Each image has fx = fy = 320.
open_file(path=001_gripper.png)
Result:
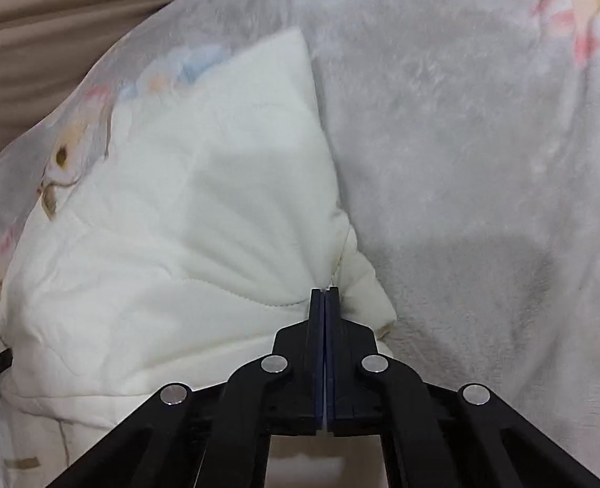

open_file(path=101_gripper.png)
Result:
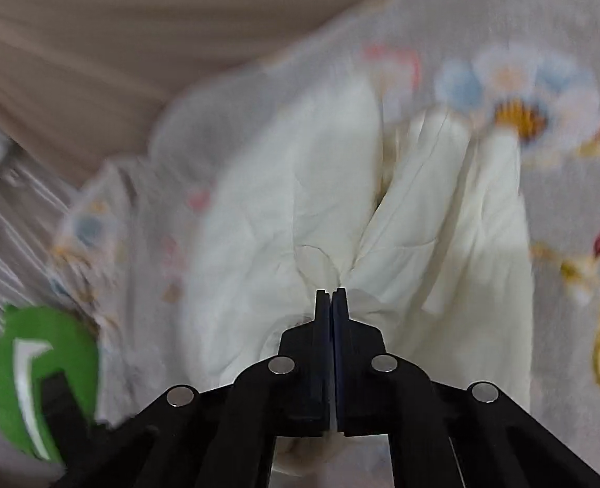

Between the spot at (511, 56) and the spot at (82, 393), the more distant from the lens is the spot at (82, 393).
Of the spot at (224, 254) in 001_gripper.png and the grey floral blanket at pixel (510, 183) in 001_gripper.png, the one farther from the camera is the spot at (224, 254) in 001_gripper.png.
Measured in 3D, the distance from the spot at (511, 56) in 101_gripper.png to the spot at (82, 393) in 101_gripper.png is 84 centimeters.
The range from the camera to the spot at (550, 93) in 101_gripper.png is 21 centimeters.
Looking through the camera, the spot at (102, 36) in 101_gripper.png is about 41 centimeters away.
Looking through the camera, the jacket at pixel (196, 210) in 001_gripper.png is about 16 centimeters away.
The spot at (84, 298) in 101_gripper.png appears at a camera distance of 63 centimeters.
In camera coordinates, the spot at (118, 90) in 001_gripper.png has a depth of 33 centimeters.
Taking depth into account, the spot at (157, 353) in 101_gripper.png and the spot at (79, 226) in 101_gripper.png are 43 centimeters apart.
